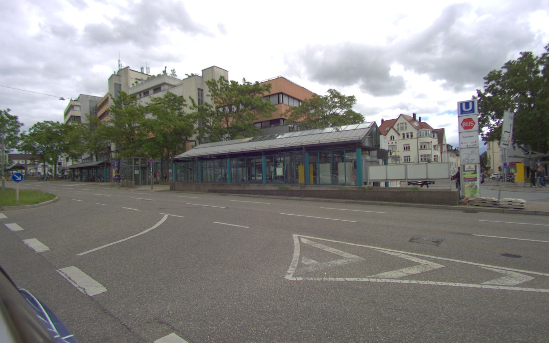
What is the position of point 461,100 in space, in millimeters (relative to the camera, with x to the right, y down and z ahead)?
(9158, -3270, 13687)

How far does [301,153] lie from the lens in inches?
854

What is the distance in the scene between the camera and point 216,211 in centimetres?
1045

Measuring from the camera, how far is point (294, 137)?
22.0 metres

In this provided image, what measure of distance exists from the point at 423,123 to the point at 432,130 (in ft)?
10.4

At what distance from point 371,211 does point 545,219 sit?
5371 mm

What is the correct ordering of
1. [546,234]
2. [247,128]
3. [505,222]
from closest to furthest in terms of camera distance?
[546,234] → [505,222] → [247,128]

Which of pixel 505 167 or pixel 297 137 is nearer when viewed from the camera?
pixel 505 167

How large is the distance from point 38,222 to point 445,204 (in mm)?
14946

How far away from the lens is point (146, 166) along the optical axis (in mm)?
36500

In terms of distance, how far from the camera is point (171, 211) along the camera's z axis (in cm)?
1007

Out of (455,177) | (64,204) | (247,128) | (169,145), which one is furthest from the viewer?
(169,145)

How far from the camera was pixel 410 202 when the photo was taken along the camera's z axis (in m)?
13.6

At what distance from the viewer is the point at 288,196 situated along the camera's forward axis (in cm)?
1805

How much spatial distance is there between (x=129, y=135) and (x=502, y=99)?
2513 inches

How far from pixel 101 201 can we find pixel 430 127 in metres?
83.2

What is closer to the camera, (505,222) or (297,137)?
(505,222)

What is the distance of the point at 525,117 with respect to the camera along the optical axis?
141ft

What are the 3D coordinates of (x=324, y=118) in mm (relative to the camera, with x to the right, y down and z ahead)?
(5752, -5381, 30140)

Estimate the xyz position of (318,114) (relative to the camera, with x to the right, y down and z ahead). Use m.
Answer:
(5.17, -5.92, 30.81)

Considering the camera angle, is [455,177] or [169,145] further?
[169,145]

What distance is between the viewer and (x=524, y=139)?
50.7 metres

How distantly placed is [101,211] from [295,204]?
8132 mm
